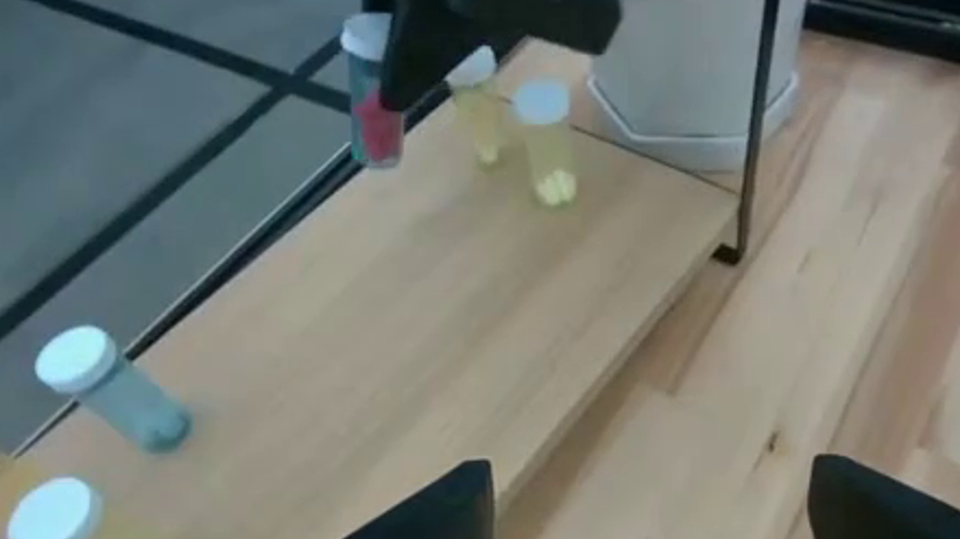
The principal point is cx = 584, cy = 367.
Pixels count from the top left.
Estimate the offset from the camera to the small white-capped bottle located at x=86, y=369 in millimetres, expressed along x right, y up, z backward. (-186, -1, -261)
